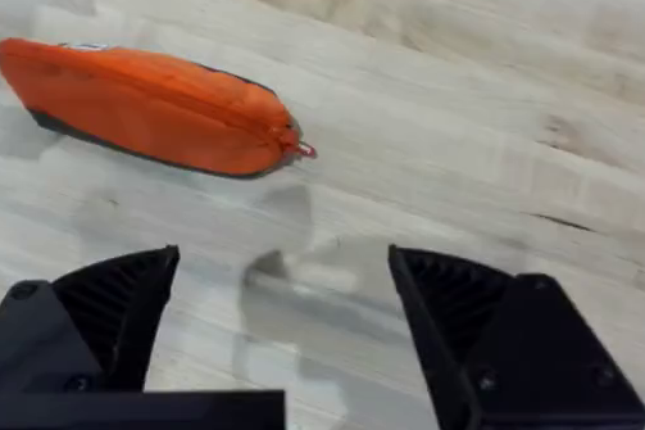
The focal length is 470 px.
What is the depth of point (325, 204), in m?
0.41
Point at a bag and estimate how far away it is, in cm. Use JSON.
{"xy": [137, 100], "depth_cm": 33.2}
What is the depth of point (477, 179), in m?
0.40
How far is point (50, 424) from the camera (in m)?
0.10
